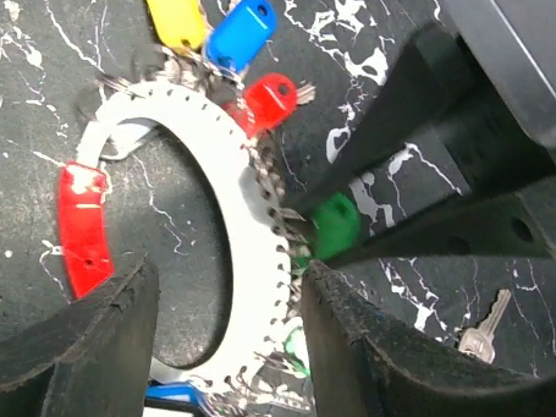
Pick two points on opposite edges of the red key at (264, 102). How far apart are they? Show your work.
Real size ≈ 2.2 cm
Edges: (250, 85), (280, 122)
Size in pixels = √((280 - 250)² + (122 - 85)²) = 48 px
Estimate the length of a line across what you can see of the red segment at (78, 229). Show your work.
Real size ≈ 1.8 cm
Edges: (58, 231), (104, 228)
Size in pixels = √((104 - 58)² + (231 - 228)²) = 46 px
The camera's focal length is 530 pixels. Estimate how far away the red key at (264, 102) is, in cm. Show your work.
Depth = focal length · real size / size in pixels = 530 · 2.2 / 48 = 24.3 cm
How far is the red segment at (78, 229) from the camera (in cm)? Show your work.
Depth = focal length · real size / size in pixels = 530 · 1.8 / 46 = 20.7 cm
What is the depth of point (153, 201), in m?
0.230
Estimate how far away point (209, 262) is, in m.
0.236
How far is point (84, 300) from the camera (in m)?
0.107
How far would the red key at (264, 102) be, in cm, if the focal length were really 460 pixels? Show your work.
Depth = focal length · real size / size in pixels = 460 · 2.2 / 48 = 21.1 cm
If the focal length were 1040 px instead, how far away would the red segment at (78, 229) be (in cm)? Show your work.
Depth = focal length · real size / size in pixels = 1040 · 1.8 / 46 = 40.7 cm
